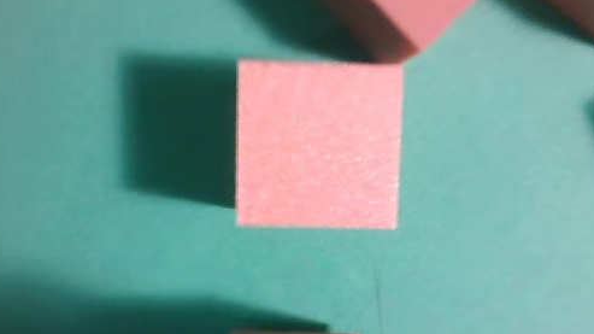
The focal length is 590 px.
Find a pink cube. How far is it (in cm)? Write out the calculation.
Pixel: (319, 123)
Edge pixels: (316, 227), (320, 63)
Span in pixels = √((320 - 316)² + (227 - 63)²) = 164 px
True span ≈ 2.9 cm
Depth = focal length × true span / span in pixels = 590 × 2.9 / 164 = 10.4 cm
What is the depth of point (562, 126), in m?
0.141
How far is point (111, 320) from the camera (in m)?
0.136
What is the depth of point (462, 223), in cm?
14.1
